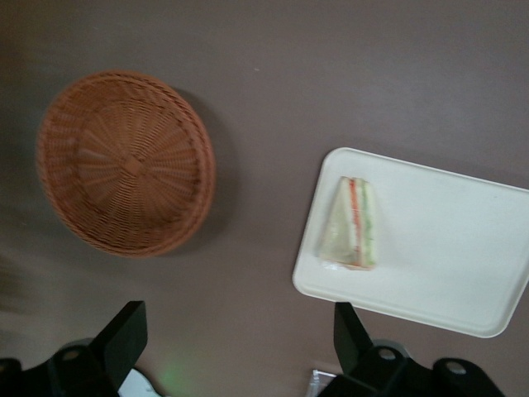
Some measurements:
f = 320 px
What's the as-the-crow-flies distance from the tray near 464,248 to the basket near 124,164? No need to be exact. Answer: 59 cm
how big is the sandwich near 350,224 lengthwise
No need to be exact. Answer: 15 cm
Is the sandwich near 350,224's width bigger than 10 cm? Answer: no
